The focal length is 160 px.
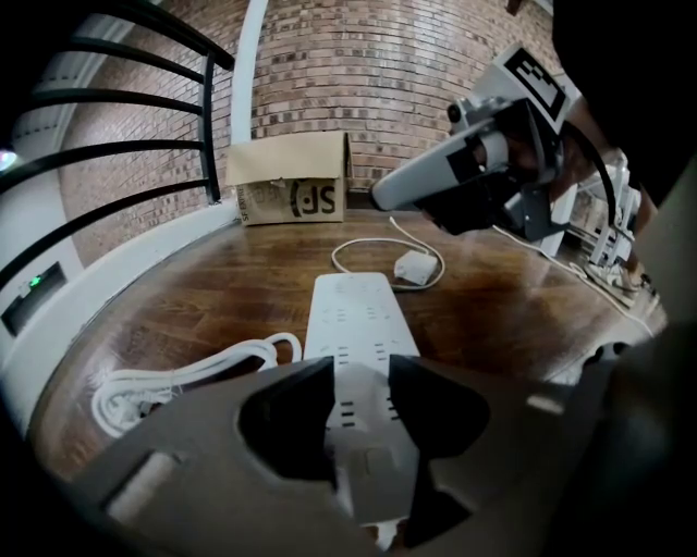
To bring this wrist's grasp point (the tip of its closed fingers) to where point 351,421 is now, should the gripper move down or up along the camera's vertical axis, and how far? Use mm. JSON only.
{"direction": "down", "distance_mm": 47}

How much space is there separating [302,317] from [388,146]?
2.922 feet

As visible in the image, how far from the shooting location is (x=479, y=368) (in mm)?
126

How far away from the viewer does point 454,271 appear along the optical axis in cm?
28.5

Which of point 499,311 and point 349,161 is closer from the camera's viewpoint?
point 499,311

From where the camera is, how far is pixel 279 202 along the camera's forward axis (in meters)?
0.526

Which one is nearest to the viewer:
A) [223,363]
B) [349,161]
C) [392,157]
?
[223,363]

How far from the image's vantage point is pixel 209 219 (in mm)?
547

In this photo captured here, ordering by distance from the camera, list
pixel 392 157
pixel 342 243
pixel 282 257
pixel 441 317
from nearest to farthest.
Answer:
1. pixel 441 317
2. pixel 282 257
3. pixel 342 243
4. pixel 392 157

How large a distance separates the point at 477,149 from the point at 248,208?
0.680 metres

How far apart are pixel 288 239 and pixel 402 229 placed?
355 mm

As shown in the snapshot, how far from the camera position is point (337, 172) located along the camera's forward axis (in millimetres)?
438

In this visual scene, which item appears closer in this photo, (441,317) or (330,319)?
(330,319)

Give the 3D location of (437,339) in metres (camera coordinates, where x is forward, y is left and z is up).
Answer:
(0.161, -0.092, -0.069)

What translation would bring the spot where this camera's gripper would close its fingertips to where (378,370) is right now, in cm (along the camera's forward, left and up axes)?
(0.4, -1.2, -1.8)

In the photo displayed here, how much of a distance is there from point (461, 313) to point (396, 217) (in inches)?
22.74

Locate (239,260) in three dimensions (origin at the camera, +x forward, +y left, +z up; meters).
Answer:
(0.320, 0.252, 0.036)

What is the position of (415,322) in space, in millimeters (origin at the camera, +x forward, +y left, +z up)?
(184, -75, -55)

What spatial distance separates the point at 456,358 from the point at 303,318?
0.574 ft

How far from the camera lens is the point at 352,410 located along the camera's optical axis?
9.7cm

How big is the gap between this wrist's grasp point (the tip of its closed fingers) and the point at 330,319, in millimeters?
48

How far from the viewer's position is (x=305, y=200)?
52.6cm

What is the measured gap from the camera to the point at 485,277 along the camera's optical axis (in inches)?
10.45

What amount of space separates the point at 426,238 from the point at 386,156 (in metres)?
0.573

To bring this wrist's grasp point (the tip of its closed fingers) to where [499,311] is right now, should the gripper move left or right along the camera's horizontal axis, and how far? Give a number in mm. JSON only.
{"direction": "right", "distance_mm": 206}

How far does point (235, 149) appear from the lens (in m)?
0.398

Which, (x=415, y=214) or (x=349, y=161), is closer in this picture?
(x=349, y=161)
